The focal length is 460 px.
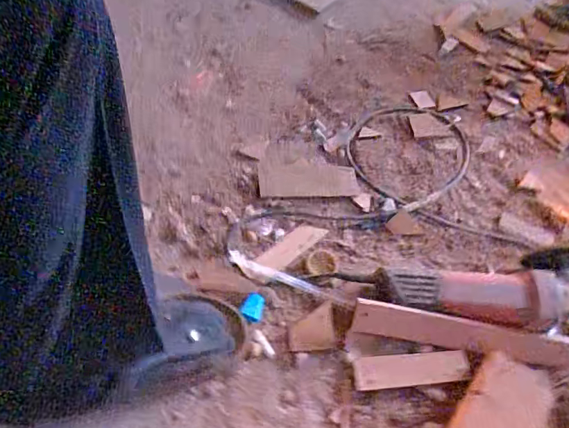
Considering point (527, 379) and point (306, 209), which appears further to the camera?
point (306, 209)

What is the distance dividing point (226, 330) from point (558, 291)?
403 mm

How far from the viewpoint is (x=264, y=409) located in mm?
505

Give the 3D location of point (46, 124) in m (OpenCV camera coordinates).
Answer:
(-0.154, -0.058, 0.298)

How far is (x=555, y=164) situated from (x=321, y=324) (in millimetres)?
497

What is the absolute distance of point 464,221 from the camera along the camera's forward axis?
2.226 feet

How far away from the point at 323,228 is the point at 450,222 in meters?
0.19

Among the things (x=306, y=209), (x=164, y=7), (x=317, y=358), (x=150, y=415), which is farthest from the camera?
(x=164, y=7)

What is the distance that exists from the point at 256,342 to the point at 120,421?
0.17 m

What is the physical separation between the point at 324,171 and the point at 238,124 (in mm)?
157

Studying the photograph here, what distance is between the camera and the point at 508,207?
0.70 metres

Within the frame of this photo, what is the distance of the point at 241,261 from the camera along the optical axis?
0.60 m

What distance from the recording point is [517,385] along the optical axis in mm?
532

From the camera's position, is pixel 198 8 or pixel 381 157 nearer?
pixel 381 157

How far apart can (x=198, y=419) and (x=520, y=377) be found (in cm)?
37.2

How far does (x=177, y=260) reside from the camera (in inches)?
23.59

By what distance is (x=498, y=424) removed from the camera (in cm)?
51.0

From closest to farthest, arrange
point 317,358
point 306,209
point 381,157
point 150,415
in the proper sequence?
point 150,415, point 317,358, point 306,209, point 381,157

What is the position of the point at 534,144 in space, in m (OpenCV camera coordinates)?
(0.423, -0.118, 0.776)

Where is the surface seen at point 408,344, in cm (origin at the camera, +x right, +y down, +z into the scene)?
(14.7, 15.5, 54.4)

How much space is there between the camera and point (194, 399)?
1.634ft

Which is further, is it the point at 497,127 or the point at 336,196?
the point at 497,127

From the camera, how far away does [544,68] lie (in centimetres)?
86.4
